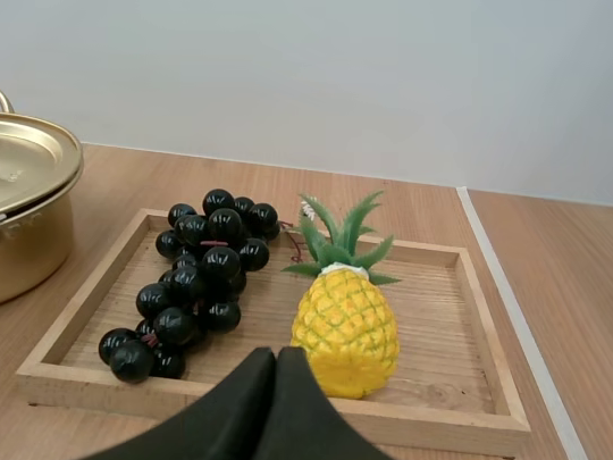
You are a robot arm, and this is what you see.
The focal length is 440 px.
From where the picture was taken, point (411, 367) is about 26.3 centimeters away.
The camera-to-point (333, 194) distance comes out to 44.8 centimeters.
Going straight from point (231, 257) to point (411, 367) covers 12.7 centimeters.
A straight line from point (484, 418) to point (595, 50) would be 36.4 centimeters long.
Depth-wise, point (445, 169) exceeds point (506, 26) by 8.4 centimeters.
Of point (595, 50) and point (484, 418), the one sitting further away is point (595, 50).
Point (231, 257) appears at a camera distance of 25.0 centimeters.
